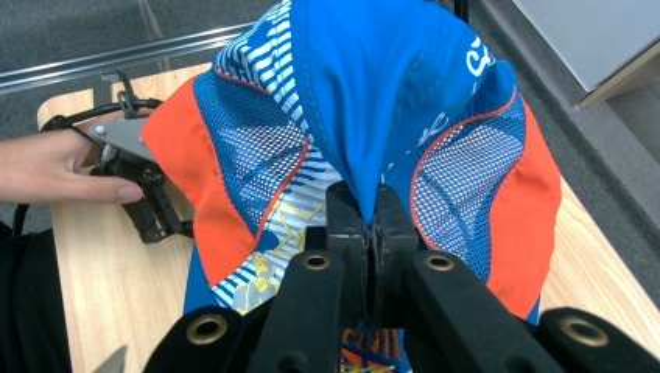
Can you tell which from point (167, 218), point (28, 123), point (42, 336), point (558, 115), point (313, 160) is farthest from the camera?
point (558, 115)

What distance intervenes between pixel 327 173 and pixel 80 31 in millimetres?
1541

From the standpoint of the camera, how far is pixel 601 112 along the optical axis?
1.332 meters

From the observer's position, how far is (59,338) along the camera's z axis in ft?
1.208

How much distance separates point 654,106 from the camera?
1378mm

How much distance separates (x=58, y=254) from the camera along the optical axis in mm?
349

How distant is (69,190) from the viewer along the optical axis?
272 millimetres

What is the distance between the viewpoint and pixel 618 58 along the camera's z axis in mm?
1155

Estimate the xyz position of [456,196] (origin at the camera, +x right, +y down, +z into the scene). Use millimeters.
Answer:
(45, 4, 118)

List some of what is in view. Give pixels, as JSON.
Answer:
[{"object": "blue fabric", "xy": [372, 117]}]

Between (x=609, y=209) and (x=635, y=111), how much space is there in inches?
18.92

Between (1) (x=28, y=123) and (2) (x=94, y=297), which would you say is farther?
(1) (x=28, y=123)

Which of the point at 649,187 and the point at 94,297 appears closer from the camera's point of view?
the point at 94,297

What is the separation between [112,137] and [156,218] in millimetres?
85

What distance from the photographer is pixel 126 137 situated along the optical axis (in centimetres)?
25.6

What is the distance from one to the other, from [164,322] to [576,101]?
157.6cm

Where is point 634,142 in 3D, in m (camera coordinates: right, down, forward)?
(1.171, -0.169, 1.290)

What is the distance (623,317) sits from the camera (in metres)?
0.394
